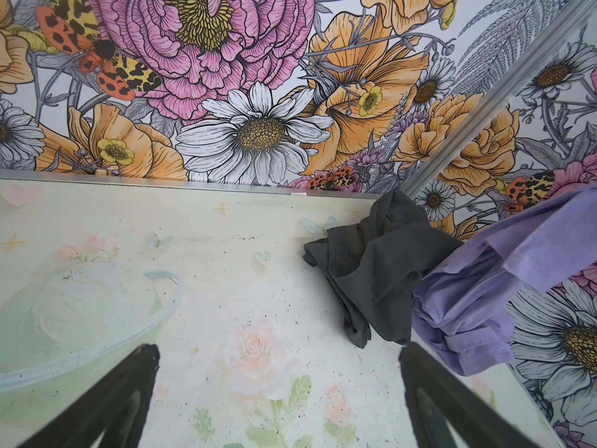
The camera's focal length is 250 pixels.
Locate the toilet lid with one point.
not visible
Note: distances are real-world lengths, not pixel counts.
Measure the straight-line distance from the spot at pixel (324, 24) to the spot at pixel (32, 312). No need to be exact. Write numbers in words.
twenty-three inches
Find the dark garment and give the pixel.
(376, 263)
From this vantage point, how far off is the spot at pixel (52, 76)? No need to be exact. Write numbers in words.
fourteen inches
